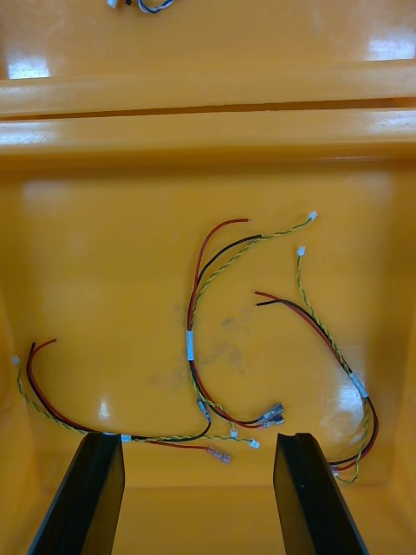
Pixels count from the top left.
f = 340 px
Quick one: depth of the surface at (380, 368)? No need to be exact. 26 centimetres
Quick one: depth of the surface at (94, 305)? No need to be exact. 25 centimetres
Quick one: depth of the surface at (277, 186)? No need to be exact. 22 centimetres
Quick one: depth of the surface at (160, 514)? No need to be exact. 27 centimetres
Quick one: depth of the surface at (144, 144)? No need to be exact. 16 centimetres
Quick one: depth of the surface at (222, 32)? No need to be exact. 20 centimetres
